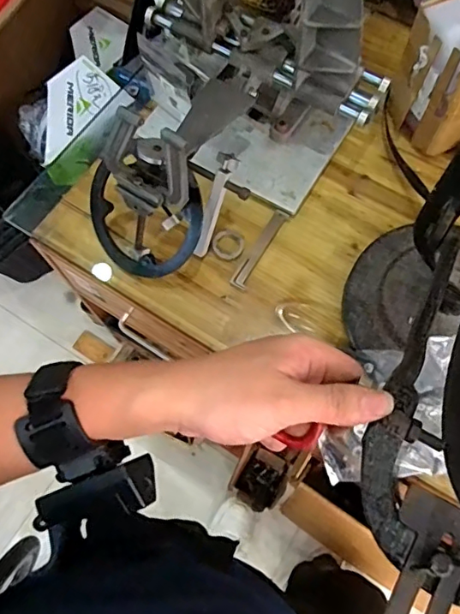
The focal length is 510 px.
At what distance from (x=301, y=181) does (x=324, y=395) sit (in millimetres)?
522

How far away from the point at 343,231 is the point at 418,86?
0.232 metres

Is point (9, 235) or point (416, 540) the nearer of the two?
point (416, 540)

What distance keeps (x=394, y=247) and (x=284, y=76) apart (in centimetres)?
28.9

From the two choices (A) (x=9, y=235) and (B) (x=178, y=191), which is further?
(A) (x=9, y=235)

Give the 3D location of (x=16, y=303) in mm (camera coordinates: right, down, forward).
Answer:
(-662, -12, 1608)

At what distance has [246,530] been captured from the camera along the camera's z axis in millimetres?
1291

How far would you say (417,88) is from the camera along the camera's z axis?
712 mm

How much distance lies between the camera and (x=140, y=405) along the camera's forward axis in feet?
0.968

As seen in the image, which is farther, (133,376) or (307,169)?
(307,169)

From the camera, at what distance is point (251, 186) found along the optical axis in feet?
2.446

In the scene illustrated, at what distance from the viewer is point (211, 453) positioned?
1.386 metres

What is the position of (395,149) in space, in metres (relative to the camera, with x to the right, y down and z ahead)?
(0.254, -0.242, 0.766)

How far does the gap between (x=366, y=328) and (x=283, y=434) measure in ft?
1.185

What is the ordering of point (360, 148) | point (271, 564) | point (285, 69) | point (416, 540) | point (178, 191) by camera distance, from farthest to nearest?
point (271, 564)
point (360, 148)
point (285, 69)
point (178, 191)
point (416, 540)

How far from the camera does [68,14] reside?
1.549 meters

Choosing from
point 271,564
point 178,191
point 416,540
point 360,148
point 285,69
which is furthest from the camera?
point 271,564

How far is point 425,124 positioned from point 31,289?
4.148ft

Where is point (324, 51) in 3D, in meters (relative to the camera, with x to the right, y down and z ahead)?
(0.122, -0.331, 0.640)

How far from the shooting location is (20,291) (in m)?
1.594

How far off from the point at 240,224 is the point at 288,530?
900mm

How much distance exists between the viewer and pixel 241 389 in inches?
11.30

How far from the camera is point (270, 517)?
1311 mm
